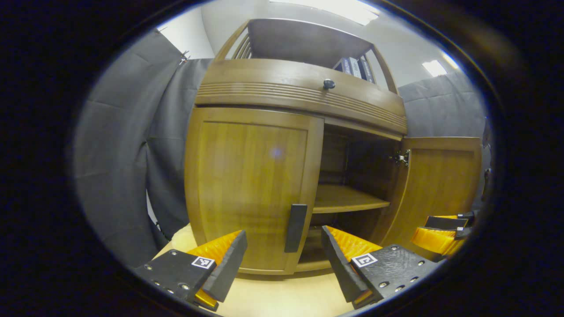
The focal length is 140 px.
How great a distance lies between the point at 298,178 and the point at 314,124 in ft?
0.421

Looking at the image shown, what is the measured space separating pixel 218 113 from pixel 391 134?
1.447 feet

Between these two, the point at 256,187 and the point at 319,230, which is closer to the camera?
the point at 256,187

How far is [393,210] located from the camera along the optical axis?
12.10 inches

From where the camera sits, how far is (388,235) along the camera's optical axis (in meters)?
0.296

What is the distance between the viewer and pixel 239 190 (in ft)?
0.868

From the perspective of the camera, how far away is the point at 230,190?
262mm

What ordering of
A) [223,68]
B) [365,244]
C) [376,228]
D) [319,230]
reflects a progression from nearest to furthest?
[365,244], [223,68], [376,228], [319,230]

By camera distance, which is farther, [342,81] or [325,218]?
[325,218]

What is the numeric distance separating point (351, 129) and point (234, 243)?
1.109 feet

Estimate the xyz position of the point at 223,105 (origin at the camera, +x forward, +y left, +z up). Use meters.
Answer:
(0.252, 0.120, 0.131)

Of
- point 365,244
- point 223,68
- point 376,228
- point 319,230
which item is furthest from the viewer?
point 319,230

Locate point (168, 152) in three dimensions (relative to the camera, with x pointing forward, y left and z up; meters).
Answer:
(0.592, 0.625, 0.058)

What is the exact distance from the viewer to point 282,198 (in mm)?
277

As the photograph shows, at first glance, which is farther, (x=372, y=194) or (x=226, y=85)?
(x=372, y=194)

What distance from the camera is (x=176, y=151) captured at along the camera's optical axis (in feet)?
1.984

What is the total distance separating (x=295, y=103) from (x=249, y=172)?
182 millimetres

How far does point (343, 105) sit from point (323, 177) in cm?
47.2

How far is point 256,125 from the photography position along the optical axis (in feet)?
0.843

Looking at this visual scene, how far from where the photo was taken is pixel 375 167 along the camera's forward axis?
17.54 inches

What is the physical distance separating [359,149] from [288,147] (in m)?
0.455

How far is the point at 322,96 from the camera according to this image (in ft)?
0.880

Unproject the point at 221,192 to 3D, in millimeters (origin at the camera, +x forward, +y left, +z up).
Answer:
(260, 122, -71)
